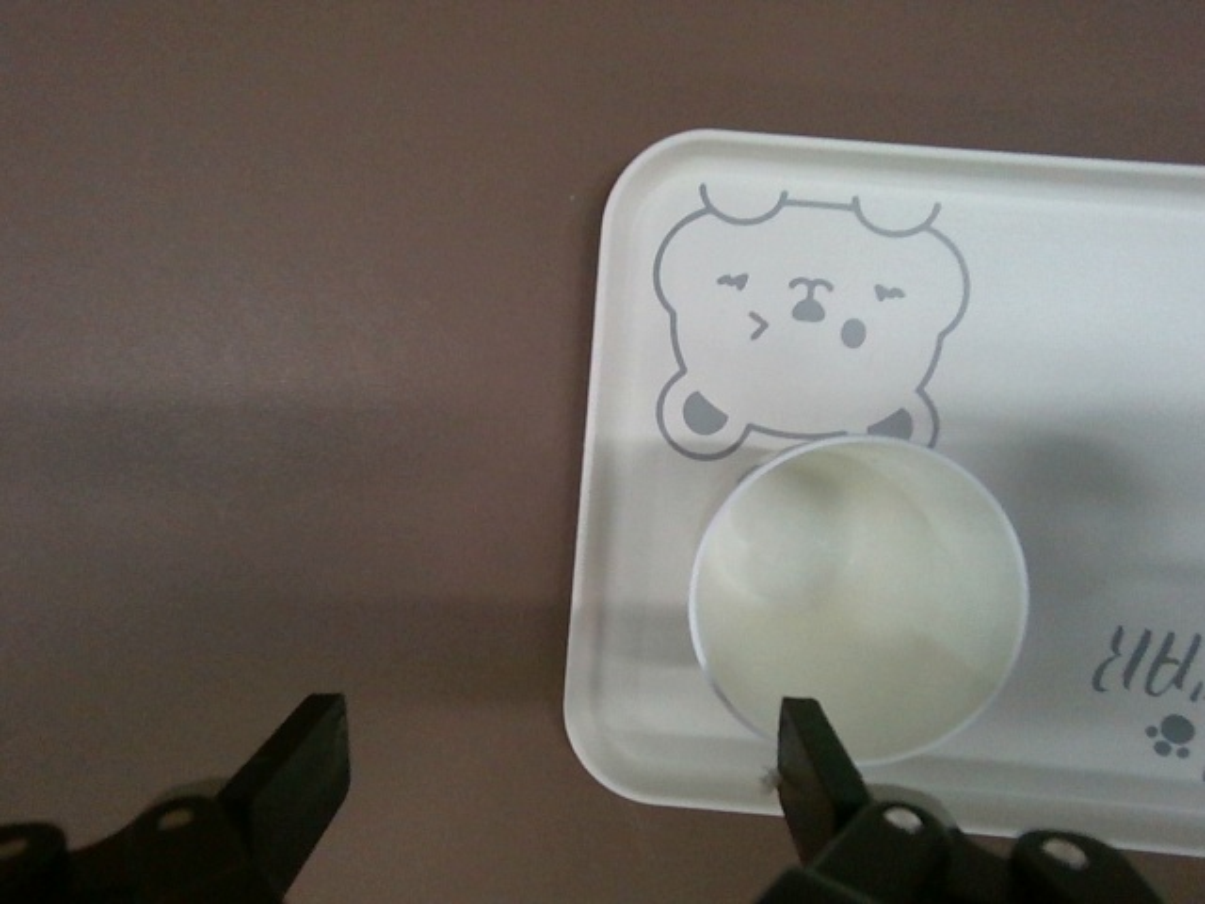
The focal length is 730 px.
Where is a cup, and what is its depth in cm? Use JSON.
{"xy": [859, 582], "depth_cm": 24.8}
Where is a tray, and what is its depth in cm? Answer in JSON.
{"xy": [1010, 324], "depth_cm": 24.1}
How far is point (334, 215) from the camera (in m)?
0.248
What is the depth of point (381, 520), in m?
0.256
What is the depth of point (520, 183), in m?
0.245
